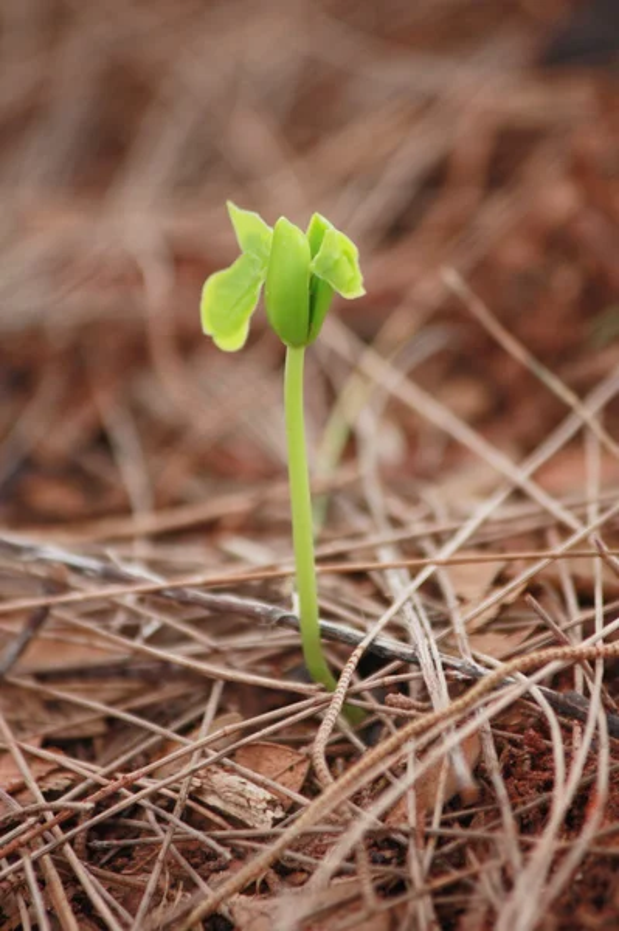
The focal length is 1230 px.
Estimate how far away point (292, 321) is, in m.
0.177
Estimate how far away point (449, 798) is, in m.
0.178
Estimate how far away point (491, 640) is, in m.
0.202
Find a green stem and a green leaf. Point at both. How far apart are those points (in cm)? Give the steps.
Green stem: at (303, 520), depth ≈ 18.6 cm
Green leaf: at (289, 284), depth ≈ 17.5 cm
Gap in the image plane ≈ 3.4 cm
Depth gap = 18.6 - 17.5 = 1.1 cm
Distance = √(gap in the image plane² + depth gap²) = √(3.4² + 1.1²) = 3.6 cm
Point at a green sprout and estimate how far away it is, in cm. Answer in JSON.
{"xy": [298, 328], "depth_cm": 17.8}
